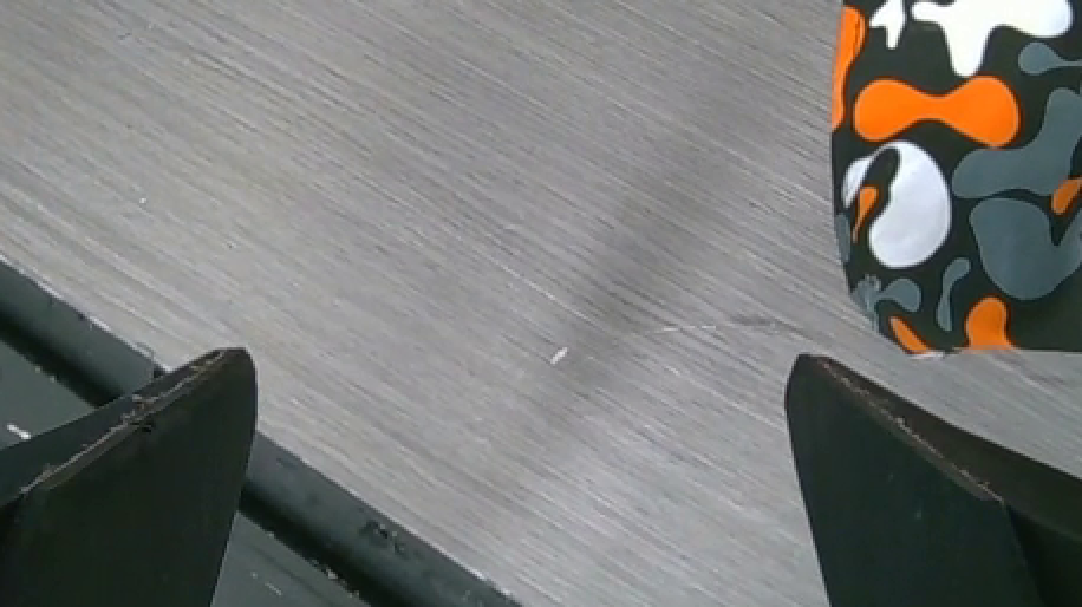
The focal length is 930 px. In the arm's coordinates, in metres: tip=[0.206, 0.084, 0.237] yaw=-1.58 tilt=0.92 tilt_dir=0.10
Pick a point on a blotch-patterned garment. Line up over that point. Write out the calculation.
Blotch-patterned garment: at (1061, 62)
Going straight down, the gripper lands at: (607, 328)
Error right in the picture: about 0.157 m
Error up in the picture: about 0.092 m
Picture right, in the arm's axes = (cos(yaw), sin(yaw)) = (cos(-1.58), sin(-1.58)) = (-0.009, -1.000)
Picture up, in the arm's axes = (-sin(yaw), cos(yaw)) = (1.000, -0.009)
Move = error right * picture right + error up * picture up = 0.157 * (-0.009, -1.000) + 0.092 * (1.000, -0.009) = (0.091, -0.158) m
Target = tip + move = (0.206, 0.084) + (0.091, -0.158) = (0.297, -0.074) m
Length of the move = sqrt(0.091^2 + (-0.158)^2) = 0.182 m
Lined up to begin with (within 0.02 m)? 0.182 >= 0.02, so no
